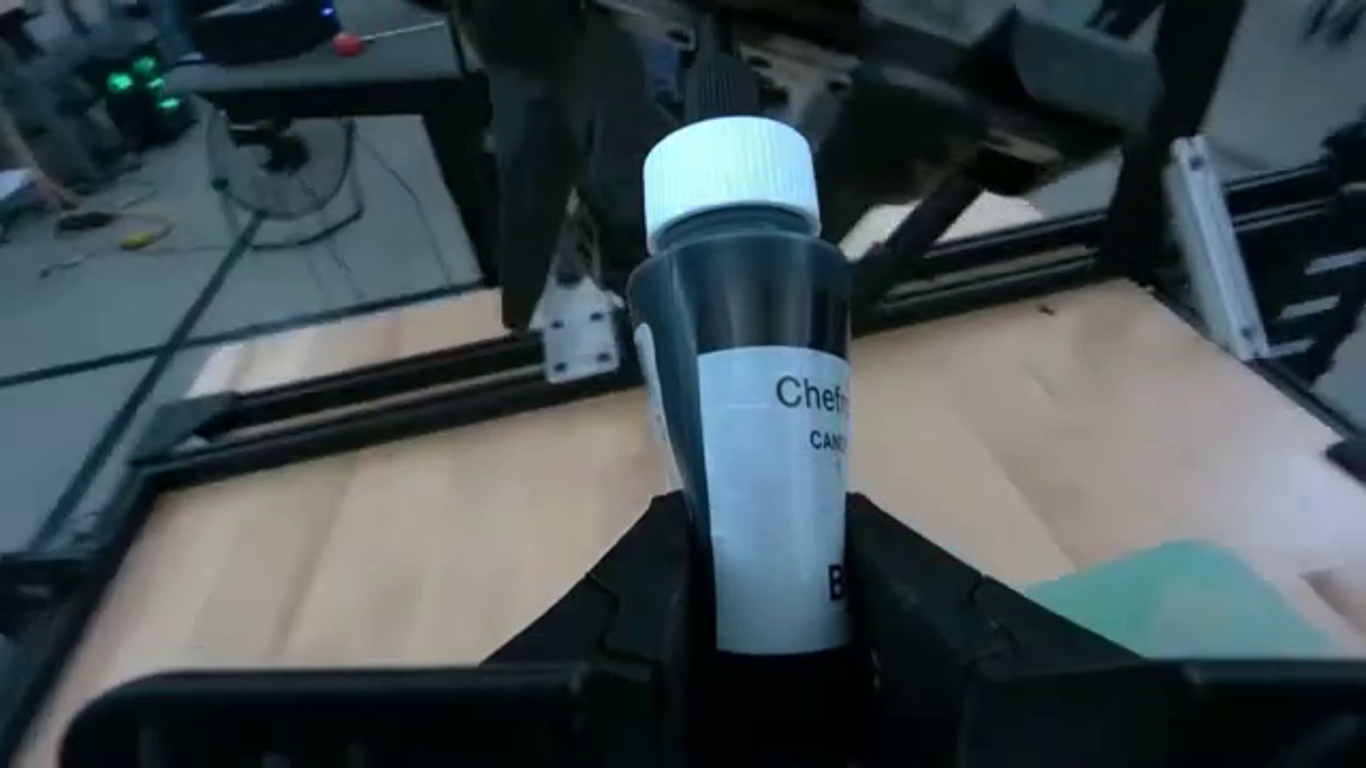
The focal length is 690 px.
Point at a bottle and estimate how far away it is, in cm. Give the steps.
Pixel: (737, 291)
Edge pixels: (666, 442), (845, 440)
Span in pixels = sqrt((845 - 666)^2 + (442 - 440)^2) = 179 px
Real span: about 2.4 cm
Distance = focal length * real span / span in pixels = 690 * 2.4 / 179 = 9.3 cm
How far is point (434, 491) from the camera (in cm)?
44.7
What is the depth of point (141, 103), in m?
3.85
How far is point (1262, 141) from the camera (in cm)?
237.8
